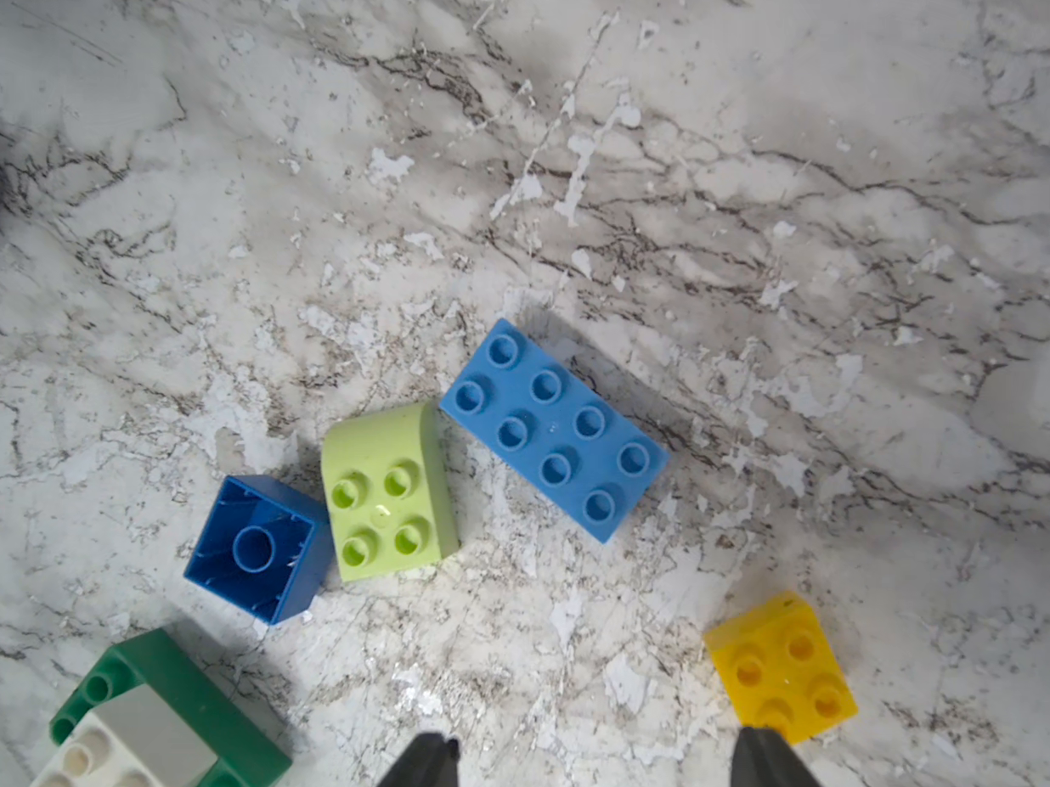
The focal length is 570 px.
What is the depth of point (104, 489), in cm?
19.8
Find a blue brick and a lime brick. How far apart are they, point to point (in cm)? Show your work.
Blue brick: pixel (516, 400), depth ≈ 17.0 cm
Lime brick: pixel (381, 453), depth ≈ 17.2 cm
Difference in the image plane ≈ 4.4 cm
Depth difference = 17.2 - 17.0 = 0.2 cm
Total distance = √(difference in the image plane² + depth difference²) = √(4.4² + 0.2²) = 4.4 cm
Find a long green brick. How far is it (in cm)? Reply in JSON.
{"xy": [143, 662], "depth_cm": 18.0}
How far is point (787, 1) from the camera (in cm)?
18.7
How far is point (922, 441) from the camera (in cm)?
18.1
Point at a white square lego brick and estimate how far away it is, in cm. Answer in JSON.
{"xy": [114, 782], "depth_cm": 15.6}
